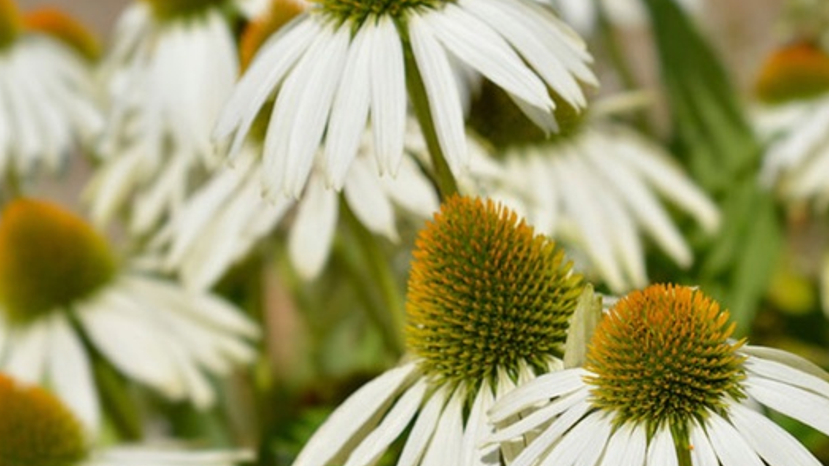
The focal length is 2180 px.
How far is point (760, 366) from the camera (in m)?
0.408
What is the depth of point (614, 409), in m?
0.398
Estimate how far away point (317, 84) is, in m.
0.425
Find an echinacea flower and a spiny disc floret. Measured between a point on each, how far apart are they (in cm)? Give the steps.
Echinacea flower: pixel (446, 393), depth ≈ 42.4 cm
Spiny disc floret: pixel (485, 295), depth ≈ 41.8 cm
Offset across the image ≈ 2.1 cm
Depth offset = 42.4 − 41.8 = 0.6 cm
Total distance = √(offset across the image² + depth offset²) = √(2.1² + 0.6²) = 2.2 cm
